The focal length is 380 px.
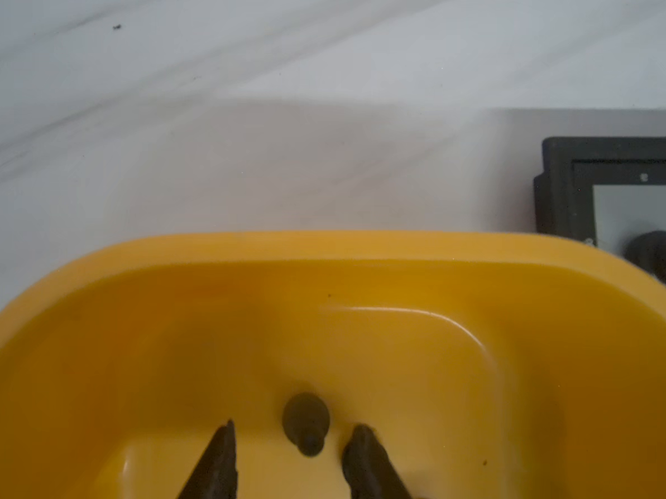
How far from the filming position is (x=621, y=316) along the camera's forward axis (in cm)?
8.6

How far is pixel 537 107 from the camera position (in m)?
0.155

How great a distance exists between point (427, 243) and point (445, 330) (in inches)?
2.81

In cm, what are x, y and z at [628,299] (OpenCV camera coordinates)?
(5.8, 0.9, 8.2)

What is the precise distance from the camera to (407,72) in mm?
149

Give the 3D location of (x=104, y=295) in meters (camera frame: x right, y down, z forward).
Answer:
(-0.048, 0.009, 0.074)

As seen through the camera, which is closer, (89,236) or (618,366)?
(618,366)

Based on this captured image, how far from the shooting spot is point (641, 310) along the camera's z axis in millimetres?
83

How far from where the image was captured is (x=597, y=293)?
0.084 m

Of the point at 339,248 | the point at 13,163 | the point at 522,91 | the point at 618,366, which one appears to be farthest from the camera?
the point at 522,91

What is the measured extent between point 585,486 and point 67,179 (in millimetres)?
189

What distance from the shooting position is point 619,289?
3.17 inches

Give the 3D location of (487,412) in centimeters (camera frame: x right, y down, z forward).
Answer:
(5.2, 5.2, 13.7)

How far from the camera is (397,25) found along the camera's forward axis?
150mm

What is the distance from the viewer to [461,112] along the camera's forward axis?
15.0 cm

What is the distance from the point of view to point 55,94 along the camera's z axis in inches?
5.05

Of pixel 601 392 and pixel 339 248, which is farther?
pixel 601 392

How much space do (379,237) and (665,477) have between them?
0.087 meters

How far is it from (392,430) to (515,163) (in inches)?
4.08

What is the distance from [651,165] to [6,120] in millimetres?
227

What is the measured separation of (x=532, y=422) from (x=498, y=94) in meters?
0.112

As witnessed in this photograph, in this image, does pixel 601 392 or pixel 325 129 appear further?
pixel 325 129

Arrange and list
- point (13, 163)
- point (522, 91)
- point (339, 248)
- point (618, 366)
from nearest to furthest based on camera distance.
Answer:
point (339, 248)
point (618, 366)
point (13, 163)
point (522, 91)
